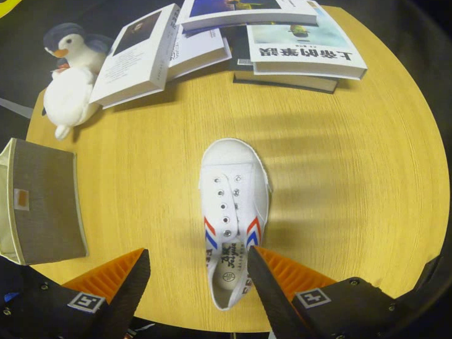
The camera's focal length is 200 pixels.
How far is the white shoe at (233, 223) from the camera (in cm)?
25.0
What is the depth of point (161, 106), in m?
0.357
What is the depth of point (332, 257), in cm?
22.2
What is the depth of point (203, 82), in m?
0.333
